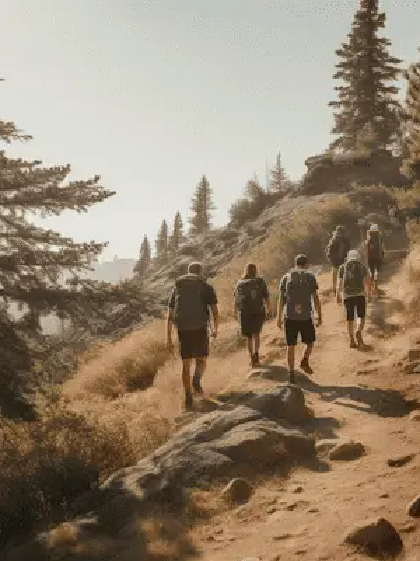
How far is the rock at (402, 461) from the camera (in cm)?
577.9
